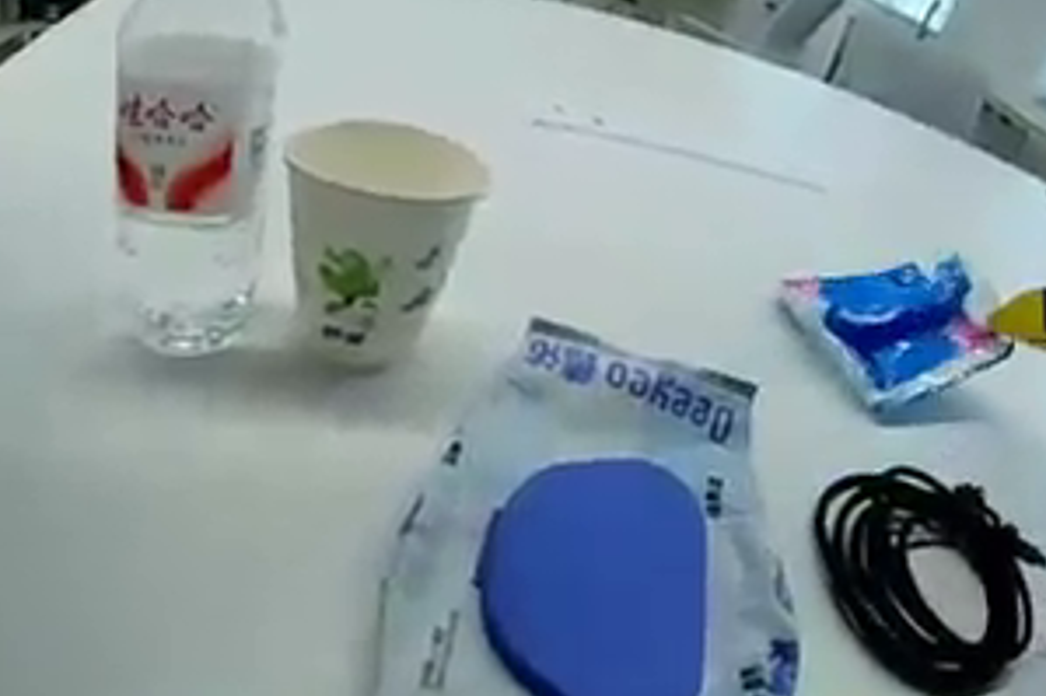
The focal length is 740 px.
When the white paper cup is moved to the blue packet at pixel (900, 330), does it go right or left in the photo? right
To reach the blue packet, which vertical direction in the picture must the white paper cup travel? down
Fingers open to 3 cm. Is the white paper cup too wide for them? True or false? true
